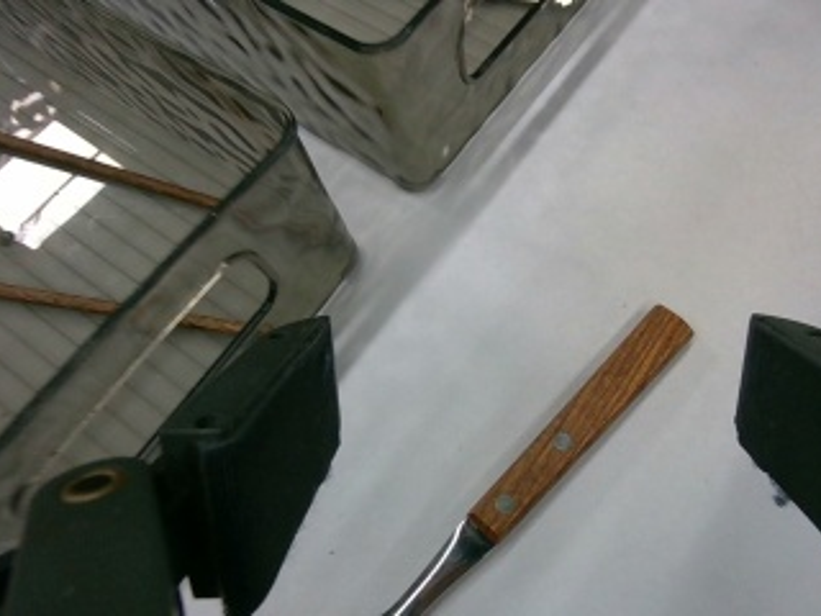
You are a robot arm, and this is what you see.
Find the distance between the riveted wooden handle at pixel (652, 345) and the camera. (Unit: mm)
190 mm.
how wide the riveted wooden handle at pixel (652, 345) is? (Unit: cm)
1.5 cm.
